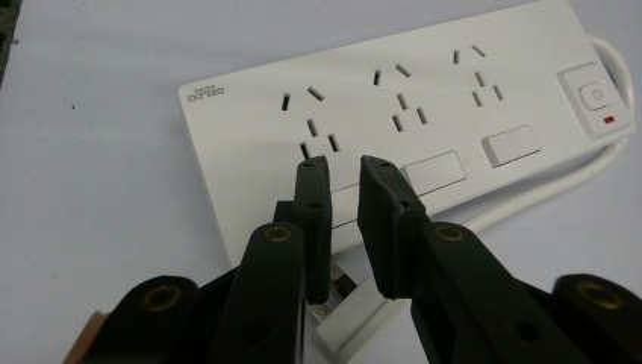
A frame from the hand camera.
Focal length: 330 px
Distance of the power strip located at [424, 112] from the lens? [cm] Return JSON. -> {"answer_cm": 14.8}
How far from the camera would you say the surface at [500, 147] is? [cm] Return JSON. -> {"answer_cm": 14.8}
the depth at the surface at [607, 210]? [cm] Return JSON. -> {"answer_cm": 18.2}
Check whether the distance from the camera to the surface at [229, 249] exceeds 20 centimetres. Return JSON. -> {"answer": false}
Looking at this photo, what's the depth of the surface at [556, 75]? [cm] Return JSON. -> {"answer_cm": 16.5}
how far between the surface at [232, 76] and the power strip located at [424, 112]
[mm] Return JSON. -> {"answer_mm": 86}
